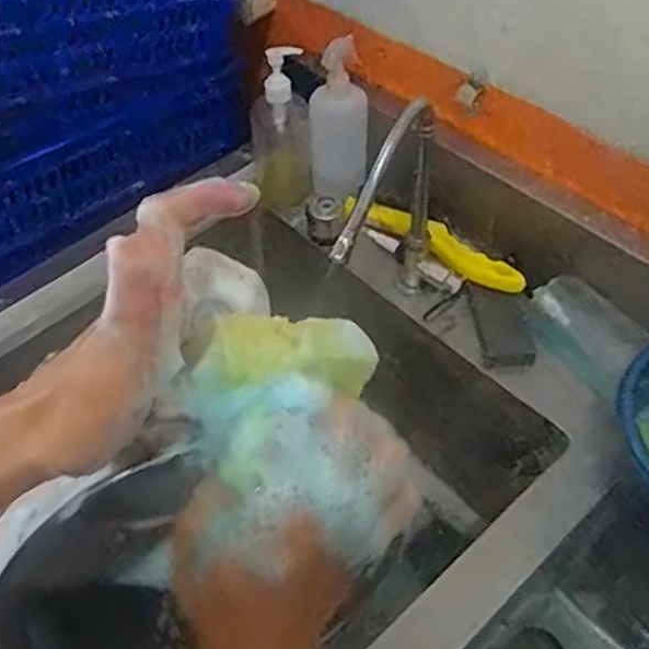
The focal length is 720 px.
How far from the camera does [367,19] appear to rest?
83.6 centimetres

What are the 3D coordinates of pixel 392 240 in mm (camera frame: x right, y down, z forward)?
(80, -101, 865)

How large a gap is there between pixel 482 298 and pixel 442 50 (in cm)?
27.5

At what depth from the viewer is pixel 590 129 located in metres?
0.708

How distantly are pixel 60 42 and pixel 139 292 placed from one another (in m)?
0.652

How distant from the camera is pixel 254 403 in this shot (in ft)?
0.960

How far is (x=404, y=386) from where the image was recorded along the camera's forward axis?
0.880m

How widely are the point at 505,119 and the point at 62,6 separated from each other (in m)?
0.485

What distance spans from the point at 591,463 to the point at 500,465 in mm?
166

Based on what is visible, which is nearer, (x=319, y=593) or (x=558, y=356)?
(x=319, y=593)

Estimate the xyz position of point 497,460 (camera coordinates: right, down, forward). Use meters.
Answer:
(0.195, 0.154, 0.835)

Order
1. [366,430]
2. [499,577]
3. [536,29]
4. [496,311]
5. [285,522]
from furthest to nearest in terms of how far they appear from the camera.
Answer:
[496,311]
[536,29]
[499,577]
[366,430]
[285,522]

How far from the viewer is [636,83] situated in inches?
25.96

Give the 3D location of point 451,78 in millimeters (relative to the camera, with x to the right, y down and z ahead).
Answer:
(138, -270, 790)

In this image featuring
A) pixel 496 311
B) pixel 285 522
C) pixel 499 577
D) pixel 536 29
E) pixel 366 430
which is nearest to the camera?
pixel 285 522

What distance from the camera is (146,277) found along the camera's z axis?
0.226m

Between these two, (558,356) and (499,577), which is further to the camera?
(558,356)

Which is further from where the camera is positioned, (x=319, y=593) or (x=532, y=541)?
(x=532, y=541)

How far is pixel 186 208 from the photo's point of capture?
0.941ft

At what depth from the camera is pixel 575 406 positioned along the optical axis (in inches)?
28.83

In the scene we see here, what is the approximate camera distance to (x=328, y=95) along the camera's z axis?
0.859m

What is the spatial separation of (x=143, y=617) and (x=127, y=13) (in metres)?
0.636

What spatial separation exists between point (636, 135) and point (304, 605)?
556 millimetres
